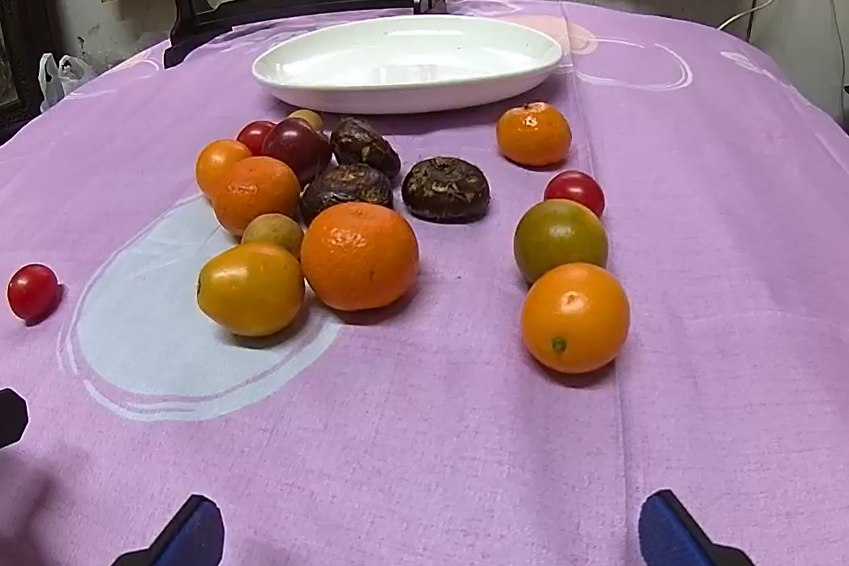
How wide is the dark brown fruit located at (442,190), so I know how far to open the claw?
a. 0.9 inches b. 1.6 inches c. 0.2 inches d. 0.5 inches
b
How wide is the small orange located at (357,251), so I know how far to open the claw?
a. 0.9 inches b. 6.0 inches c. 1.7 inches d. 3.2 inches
c
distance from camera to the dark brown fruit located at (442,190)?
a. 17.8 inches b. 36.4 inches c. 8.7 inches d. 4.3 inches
c
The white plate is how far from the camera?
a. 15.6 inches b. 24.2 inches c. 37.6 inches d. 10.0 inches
a
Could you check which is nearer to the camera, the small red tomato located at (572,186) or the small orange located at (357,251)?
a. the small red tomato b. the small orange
b
